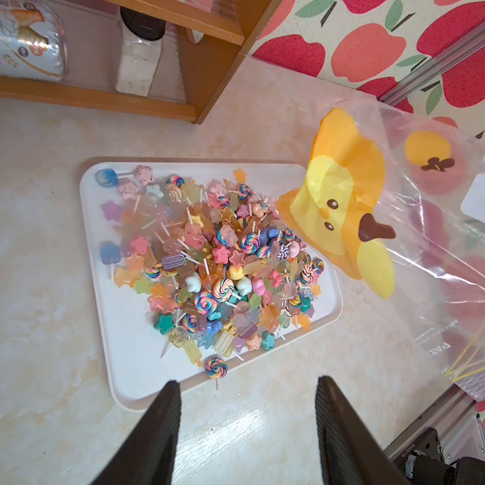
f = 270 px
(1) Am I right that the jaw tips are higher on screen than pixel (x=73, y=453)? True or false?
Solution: True.
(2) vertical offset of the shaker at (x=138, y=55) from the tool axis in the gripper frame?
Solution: Up: 12.0 cm.
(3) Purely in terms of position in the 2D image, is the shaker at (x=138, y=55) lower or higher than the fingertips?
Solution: Higher.
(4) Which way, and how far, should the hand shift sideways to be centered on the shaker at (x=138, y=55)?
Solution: Left: 11.4 cm.
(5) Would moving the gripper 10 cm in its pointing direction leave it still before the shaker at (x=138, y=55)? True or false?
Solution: True.
